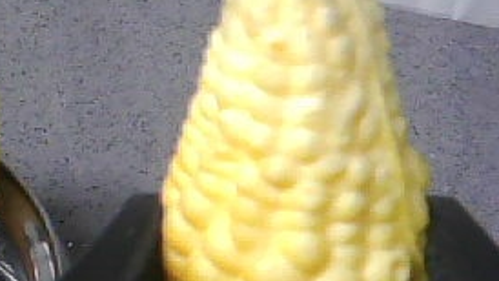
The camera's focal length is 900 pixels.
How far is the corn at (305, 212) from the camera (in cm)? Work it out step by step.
Physical size ≈ 3.1 cm
Edge pixels: (164, 210), (424, 215)
Apparent size = √((424 − 164)² + (215 − 210)²) = 260 px
Depth = focal length × physical size ÷ apparent size = 900 × 3.1 ÷ 260 = 10.7 cm
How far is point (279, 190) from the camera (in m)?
0.100
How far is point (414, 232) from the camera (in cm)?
10.5
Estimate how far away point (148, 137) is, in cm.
63.0
